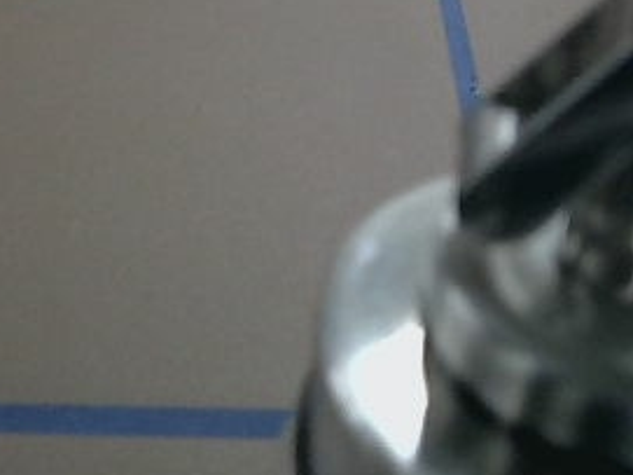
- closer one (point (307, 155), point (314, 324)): point (314, 324)
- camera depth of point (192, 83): 42 cm
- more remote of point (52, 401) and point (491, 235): point (52, 401)
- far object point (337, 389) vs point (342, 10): point (342, 10)
